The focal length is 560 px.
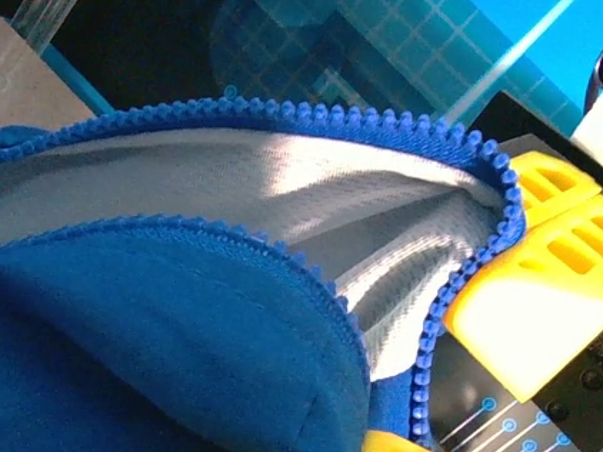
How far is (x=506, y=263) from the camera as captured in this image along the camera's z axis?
0.361 feet

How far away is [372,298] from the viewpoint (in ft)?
0.347

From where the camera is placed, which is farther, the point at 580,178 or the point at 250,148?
the point at 580,178

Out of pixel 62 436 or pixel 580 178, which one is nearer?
pixel 62 436

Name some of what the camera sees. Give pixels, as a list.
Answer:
- zipper teeth (315, 120)

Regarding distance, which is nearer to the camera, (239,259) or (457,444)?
(239,259)

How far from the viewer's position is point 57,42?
81.0cm

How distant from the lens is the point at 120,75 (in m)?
0.789

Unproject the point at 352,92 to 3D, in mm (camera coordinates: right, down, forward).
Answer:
(63, -164, 693)

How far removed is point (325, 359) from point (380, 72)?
63.7cm

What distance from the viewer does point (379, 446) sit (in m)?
0.081

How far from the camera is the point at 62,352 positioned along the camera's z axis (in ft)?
0.293

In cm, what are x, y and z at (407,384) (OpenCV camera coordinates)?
(2.1, 3.1, 10.6)

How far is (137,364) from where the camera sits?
81 mm

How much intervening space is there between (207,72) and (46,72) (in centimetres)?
19.5

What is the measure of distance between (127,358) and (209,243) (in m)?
0.022

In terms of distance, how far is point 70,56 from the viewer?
2.648 feet

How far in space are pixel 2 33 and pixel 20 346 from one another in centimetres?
74.7
